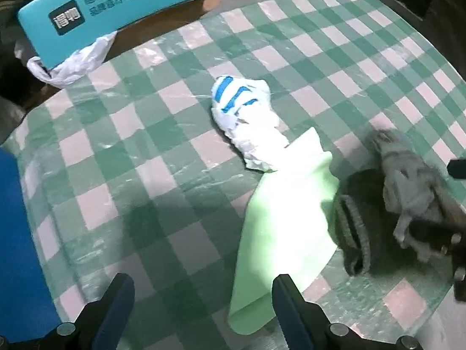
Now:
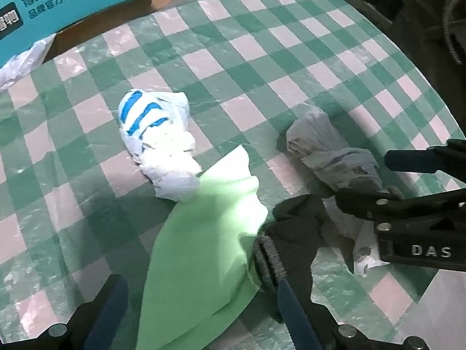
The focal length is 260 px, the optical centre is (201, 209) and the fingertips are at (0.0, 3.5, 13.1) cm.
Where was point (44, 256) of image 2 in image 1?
[138, 221]
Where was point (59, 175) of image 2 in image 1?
[150, 149]
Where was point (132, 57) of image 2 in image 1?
[207, 51]
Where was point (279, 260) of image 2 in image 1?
[358, 214]
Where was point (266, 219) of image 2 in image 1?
[339, 188]
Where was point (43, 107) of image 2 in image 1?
[127, 91]
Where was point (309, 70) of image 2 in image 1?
[359, 65]
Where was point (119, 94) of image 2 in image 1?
[201, 81]
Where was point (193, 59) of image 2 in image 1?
[262, 54]
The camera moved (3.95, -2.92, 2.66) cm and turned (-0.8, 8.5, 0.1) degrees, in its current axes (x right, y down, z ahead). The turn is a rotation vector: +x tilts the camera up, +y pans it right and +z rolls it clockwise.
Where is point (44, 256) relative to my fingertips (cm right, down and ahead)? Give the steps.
Match in image 1: (138, 221)
Lens distortion: too large to triangulate
Depth by eye ≈ 17.3 cm
Right of the camera ≈ -12.2 cm
Down from the camera ≈ 3.7 cm
Offset = (right, down, depth) - fingertips = (-12.2, 3.7, 17.3) - (0.0, 3.5, 13.1) = (-12.2, 0.2, 4.2) cm
If I closed now, would that point be between the fingertips? no
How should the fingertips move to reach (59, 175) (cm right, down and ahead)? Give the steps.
Match in image 1: (150, 149)
Lens distortion: too large to triangulate
Depth by eye ≈ 19.5 cm
Right of the camera ≈ -12.0 cm
Down from the camera ≈ -2.9 cm
Offset = (right, down, depth) - fingertips = (-12.0, -2.9, 19.5) - (0.0, 3.5, 13.1) = (-12.0, -6.4, 6.4) cm
If I closed now, would that point be between the fingertips? no
